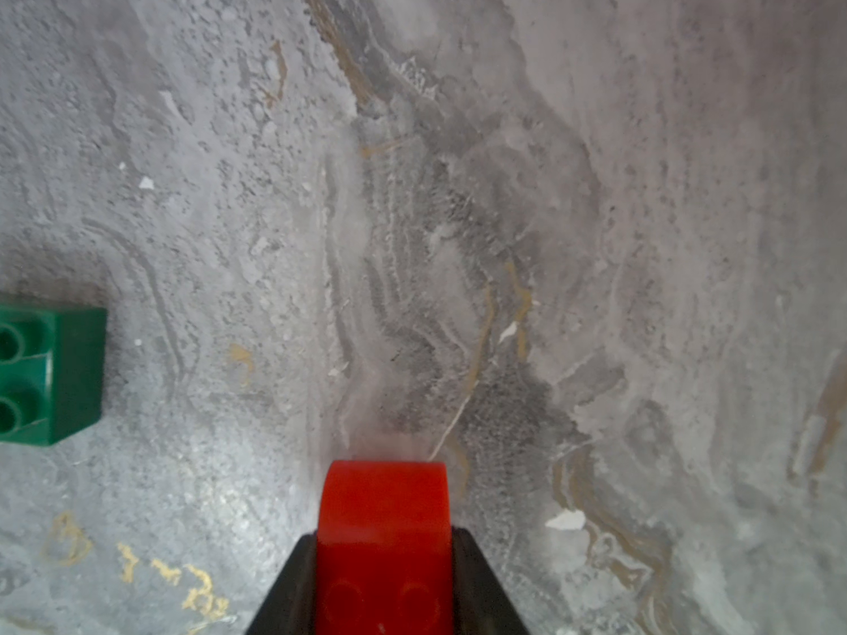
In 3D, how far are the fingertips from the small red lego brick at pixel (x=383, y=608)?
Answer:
roughly 20 mm
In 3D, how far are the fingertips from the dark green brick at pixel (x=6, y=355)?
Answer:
roughly 99 mm
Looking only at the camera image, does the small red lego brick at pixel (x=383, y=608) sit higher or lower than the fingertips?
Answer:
lower
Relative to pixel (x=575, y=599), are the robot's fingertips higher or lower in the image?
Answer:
higher
